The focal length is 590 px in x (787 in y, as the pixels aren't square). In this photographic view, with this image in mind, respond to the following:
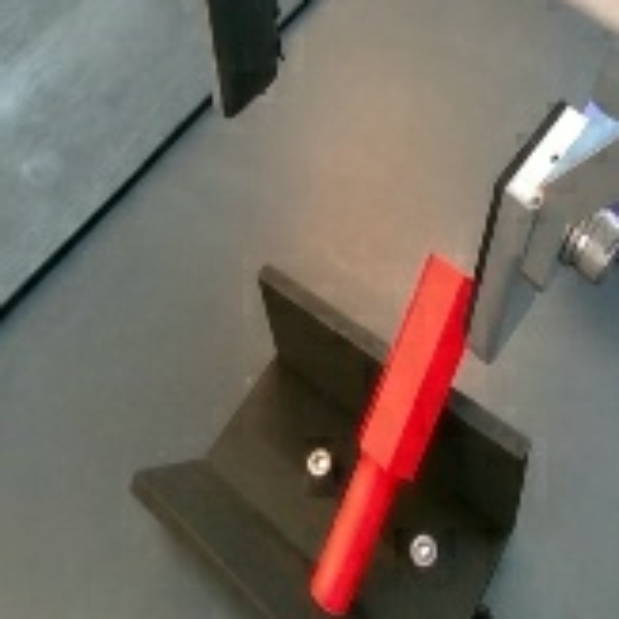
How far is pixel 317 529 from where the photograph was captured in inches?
9.27

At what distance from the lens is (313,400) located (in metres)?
0.27

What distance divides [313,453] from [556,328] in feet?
0.40

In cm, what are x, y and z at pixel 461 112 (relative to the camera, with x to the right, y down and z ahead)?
(9.2, -8.9, 35.4)

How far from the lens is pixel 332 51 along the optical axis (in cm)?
40.6

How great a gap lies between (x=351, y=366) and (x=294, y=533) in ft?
0.18

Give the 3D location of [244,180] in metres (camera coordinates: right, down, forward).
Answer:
(-0.038, -0.058, 0.357)

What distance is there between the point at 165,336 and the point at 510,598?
0.19m

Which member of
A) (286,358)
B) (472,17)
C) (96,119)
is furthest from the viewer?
(472,17)

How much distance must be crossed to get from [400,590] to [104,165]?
0.835ft

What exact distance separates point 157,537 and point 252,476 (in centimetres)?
4.5

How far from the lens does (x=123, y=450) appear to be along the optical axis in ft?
0.91

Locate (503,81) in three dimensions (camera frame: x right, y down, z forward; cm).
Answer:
(12.0, -10.5, 36.2)

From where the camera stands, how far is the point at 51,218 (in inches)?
13.48

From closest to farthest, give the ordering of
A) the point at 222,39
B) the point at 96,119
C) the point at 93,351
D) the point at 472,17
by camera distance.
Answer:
1. the point at 222,39
2. the point at 93,351
3. the point at 96,119
4. the point at 472,17

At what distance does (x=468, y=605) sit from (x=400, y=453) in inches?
2.21

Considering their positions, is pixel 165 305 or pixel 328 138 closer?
pixel 165 305

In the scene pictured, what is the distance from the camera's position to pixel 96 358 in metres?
0.31

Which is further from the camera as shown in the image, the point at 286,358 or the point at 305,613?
the point at 286,358

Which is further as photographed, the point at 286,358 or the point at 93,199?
the point at 93,199

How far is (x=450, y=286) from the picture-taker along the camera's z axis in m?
0.19

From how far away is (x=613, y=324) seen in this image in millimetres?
266

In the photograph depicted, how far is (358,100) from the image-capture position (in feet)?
1.23
